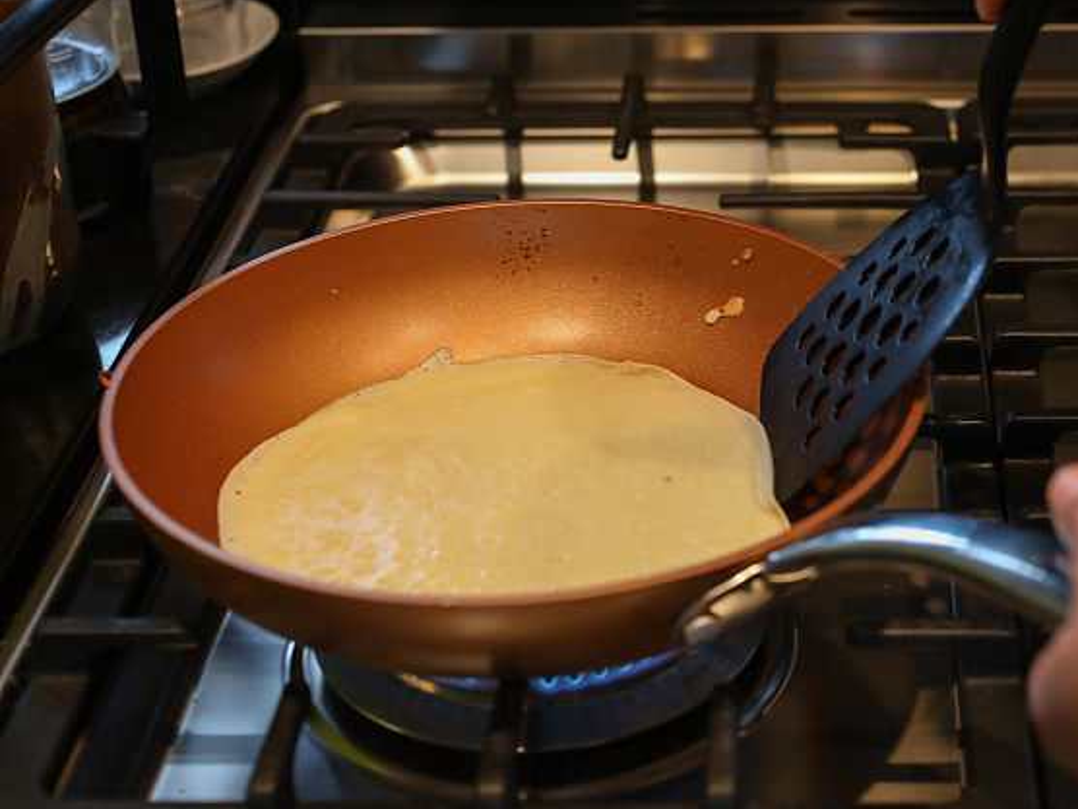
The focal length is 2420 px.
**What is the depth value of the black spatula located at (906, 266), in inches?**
32.7

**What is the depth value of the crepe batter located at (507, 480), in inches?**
32.9

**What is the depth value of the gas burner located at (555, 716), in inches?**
30.3

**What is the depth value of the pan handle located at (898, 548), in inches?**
27.1

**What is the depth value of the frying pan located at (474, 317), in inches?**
37.2

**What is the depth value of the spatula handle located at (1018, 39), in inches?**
31.6

